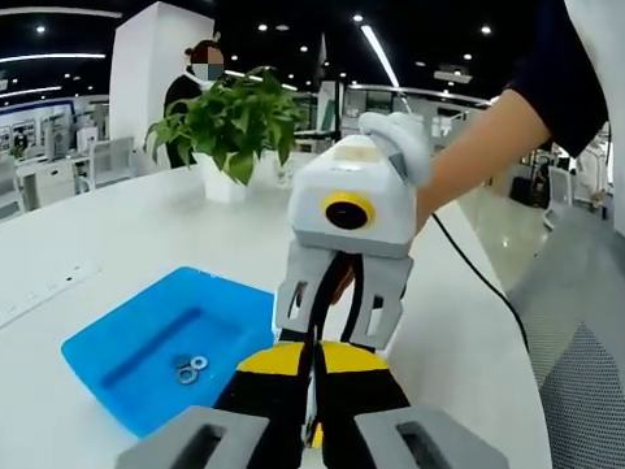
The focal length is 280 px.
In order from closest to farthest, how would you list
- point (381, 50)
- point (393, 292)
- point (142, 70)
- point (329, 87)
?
point (393, 292), point (329, 87), point (142, 70), point (381, 50)

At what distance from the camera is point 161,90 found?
2.513m

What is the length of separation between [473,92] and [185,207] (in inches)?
241.92

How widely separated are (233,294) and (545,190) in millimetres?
5677

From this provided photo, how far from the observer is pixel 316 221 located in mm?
156

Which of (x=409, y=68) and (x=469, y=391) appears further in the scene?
(x=409, y=68)

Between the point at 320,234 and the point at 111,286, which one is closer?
the point at 320,234

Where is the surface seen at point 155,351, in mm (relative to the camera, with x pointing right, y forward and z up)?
(-149, 214, -114)

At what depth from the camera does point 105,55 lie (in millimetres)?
2996

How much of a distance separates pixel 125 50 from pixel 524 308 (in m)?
4.155

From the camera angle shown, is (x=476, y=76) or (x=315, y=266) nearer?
(x=315, y=266)

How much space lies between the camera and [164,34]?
7.340 ft

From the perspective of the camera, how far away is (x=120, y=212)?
56.3 centimetres

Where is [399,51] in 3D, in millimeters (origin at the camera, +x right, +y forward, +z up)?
(1624, 4048, 3344)

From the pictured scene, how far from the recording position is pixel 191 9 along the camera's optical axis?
7.895 feet

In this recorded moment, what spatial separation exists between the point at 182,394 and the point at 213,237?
32.9 centimetres

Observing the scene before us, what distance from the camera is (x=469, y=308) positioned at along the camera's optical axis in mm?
302

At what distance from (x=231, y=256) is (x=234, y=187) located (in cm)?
30.8

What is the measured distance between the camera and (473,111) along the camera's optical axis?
4.625m

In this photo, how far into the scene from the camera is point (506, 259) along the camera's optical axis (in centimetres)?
224.0

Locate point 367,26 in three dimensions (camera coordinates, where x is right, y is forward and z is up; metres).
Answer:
(0.845, 3.230, 3.135)

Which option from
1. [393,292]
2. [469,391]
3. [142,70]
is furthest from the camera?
[142,70]

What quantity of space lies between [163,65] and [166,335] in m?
3.397
